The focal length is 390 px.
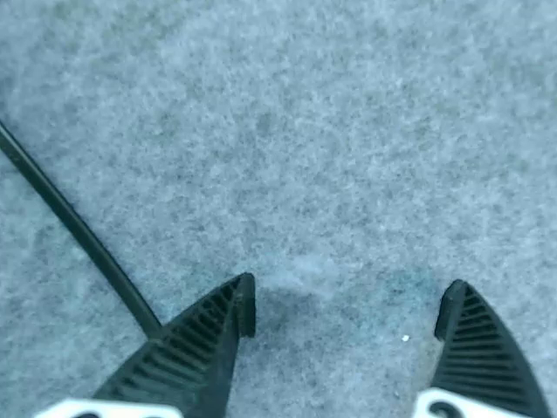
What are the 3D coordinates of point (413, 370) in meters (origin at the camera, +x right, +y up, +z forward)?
(0.042, -0.050, 0.122)

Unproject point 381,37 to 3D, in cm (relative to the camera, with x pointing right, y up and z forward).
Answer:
(3.1, 5.2, 11.9)

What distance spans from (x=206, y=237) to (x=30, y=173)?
0.056 m

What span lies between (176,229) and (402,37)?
91mm

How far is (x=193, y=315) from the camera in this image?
0.099 meters

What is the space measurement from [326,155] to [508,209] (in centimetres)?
5.8

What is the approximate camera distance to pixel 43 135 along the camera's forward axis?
125 millimetres

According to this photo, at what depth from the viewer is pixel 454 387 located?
79 mm

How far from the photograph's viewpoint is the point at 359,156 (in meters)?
0.121

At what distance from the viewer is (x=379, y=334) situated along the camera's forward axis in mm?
122

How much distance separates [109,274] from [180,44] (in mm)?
74

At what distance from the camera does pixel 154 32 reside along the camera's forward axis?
12.2 cm

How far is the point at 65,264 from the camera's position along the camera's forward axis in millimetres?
126

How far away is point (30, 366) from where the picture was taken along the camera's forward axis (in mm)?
127

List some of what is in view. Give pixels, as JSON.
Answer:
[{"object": "black cable", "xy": [79, 229]}]
